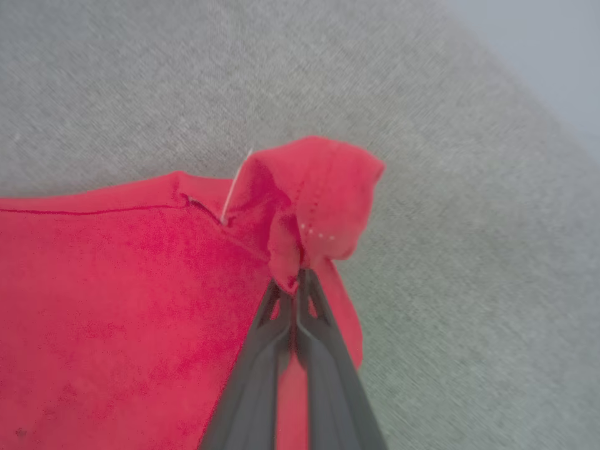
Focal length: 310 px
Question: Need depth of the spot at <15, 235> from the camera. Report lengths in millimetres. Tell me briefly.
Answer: Depth: 150 mm.

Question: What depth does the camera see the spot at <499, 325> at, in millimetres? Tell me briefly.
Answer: Roughly 187 mm from the viewpoint.

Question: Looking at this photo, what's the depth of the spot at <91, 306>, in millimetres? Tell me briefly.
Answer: 151 mm from the camera.

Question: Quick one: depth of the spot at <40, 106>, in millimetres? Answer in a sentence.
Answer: I'd estimate 166 mm.

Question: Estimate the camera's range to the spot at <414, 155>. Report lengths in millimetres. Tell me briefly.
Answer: Depth: 191 mm.

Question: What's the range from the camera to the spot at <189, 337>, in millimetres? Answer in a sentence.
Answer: It's 156 mm away.

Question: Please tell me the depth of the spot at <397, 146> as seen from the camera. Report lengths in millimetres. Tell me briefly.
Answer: Close to 190 mm.

